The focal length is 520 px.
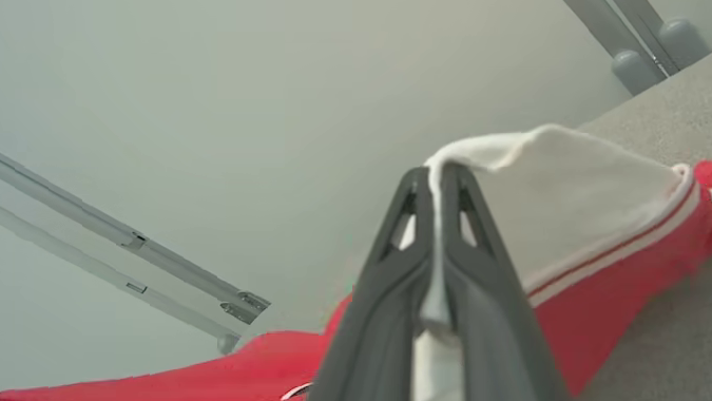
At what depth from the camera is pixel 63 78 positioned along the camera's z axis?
2.872 ft

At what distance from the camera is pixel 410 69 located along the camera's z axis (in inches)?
28.22

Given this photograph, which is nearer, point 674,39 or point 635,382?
point 635,382

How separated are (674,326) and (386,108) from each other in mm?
580

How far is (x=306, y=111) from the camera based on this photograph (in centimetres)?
81.9

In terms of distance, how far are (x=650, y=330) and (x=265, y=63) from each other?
644 millimetres

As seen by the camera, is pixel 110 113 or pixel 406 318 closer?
pixel 406 318

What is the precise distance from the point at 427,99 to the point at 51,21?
568mm

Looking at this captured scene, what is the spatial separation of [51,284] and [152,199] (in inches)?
8.58

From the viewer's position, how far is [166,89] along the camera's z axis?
848 mm

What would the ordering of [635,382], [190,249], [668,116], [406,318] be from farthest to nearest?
[190,249] > [668,116] > [635,382] > [406,318]

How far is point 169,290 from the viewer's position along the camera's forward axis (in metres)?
1.16

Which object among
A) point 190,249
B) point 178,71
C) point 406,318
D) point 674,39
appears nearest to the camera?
point 406,318

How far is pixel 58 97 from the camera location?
2.989ft

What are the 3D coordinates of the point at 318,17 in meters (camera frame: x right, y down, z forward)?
(-0.051, -0.246, 0.692)

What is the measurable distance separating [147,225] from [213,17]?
55.9 centimetres

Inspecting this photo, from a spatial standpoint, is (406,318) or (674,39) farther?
(674,39)

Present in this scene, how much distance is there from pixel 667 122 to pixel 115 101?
832mm

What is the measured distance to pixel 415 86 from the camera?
2.418 feet

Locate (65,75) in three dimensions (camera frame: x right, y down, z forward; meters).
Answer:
(-0.461, -0.202, 0.870)

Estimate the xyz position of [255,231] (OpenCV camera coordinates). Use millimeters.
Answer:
(-194, 59, 1082)

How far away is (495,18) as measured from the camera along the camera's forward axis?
0.63 meters

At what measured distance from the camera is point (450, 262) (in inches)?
3.22
